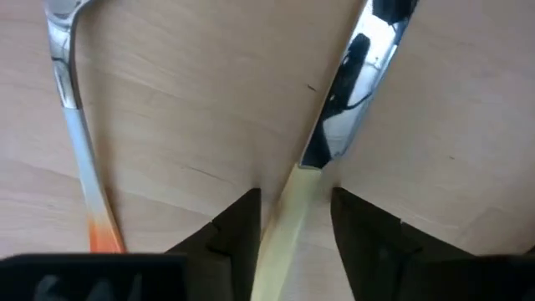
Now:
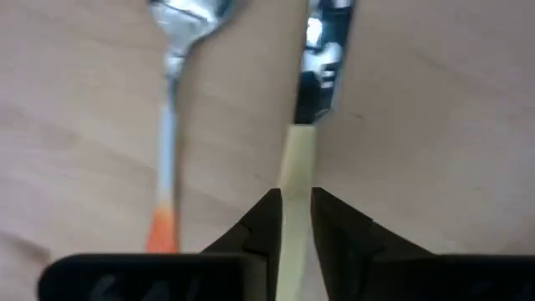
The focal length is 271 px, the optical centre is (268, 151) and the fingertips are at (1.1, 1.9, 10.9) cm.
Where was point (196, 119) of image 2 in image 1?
[112, 111]
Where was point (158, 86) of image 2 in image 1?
[50, 73]
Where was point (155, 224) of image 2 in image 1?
[92, 234]
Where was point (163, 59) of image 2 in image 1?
[49, 34]
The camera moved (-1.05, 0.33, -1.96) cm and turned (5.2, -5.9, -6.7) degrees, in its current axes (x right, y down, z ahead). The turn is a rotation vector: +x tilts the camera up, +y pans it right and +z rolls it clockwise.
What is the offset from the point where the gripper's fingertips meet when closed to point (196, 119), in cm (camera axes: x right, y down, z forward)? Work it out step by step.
Same point in image 1: (112, 111)
Lens distortion: small
With the camera's turn undone = (112, 111) rotated by (-5.2, 5.9, 6.7) degrees = (153, 122)
Disparity in x = 153 − 196 = -43 px
Pixels from centre = 153 − 268 = -115 px
Depth = (focal length × move right − pixels from centre × move ahead) / disparity = (271 × (-1.05) − (-115) × (-1.96)) / (-43) = (-284.55 − 225.4) / (-43) = -509.95 / (-43) = 11.9 cm
Right of the camera = (x − centre x) × depth / focal length = (196 − 268) × 11.9 / 271 = -3.2 cm
Down from the camera = (y − centre y) × depth / focal length = (119 − 151) × 11.9 / 271 = -1.4 cm
From the fingertips = (right, down, depth) − fingertips = (-3.2, -1.4, 11.9) − (1.1, 1.9, 10.9) = (-4.3, -3.3, 1.0) cm
If I closed now, would that point be between the fingertips? no
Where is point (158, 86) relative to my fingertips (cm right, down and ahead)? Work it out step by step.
Same point in image 1: (50, 73)
Lens distortion: small
With the camera's turn undone = (50, 73) rotated by (-5.2, 5.9, 6.7) degrees = (105, 83)
Disparity in x = 105 − 158 = -53 px
Pixels from centre = 105 − 268 = -163 px
Depth = (focal length × move right − pixels from centre × move ahead) / disparity = (271 × (-1.05) − (-163) × (-1.96)) / (-53) = (-284.55 − 319.48) / (-53) = -604.03 / (-53) = 11.4 cm
Right of the camera = (x − centre x) × depth / focal length = (158 − 268) × 11.4 / 271 = -4.6 cm
Down from the camera = (y − centre y) × depth / focal length = (86 − 151) × 11.4 / 271 = -2.7 cm
From the fingertips = (right, down, depth) − fingertips = (-4.6, -2.7, 11.4) − (1.1, 1.9, 10.9) = (-5.7, -4.6, 0.5) cm
If I closed now, would that point be between the fingertips? no
